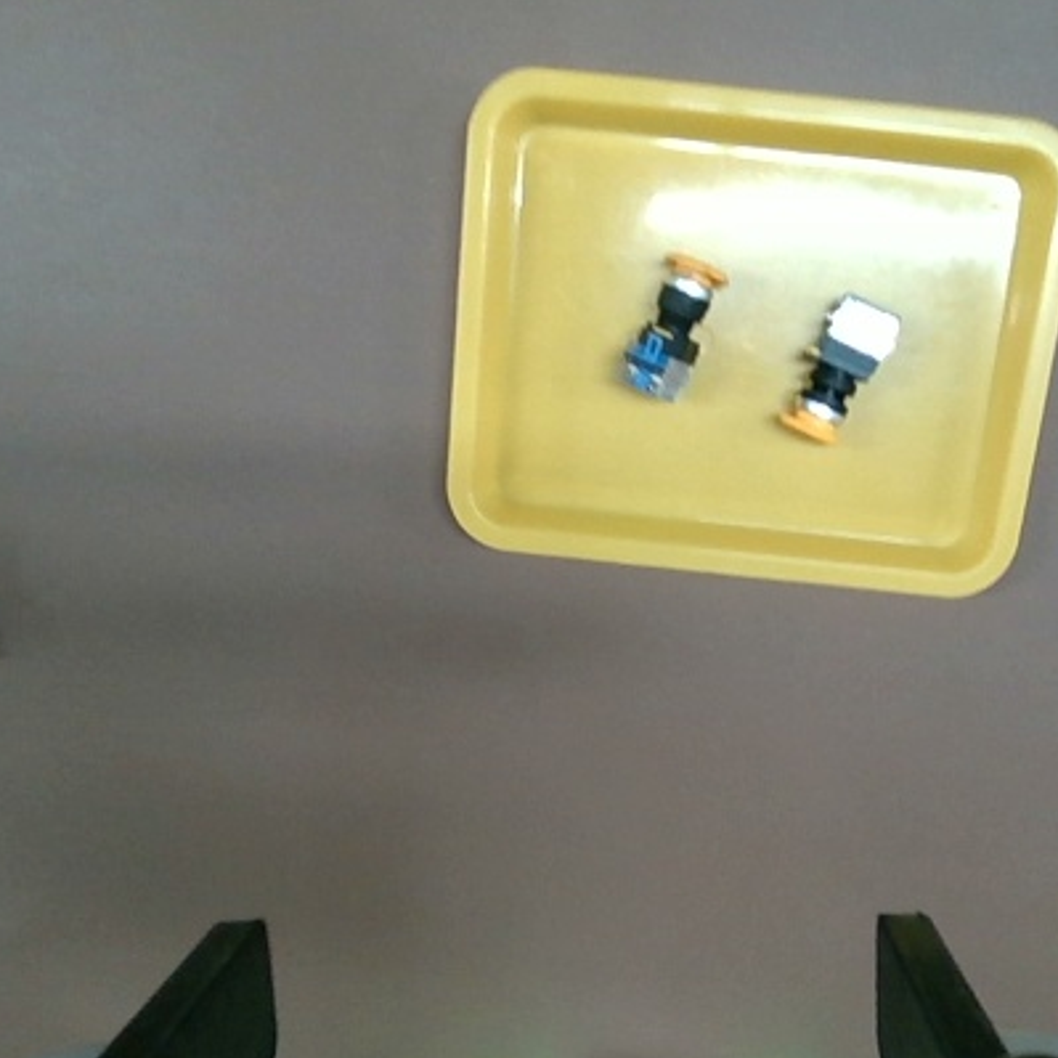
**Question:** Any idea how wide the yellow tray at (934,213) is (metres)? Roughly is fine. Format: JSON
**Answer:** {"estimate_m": 0.33}

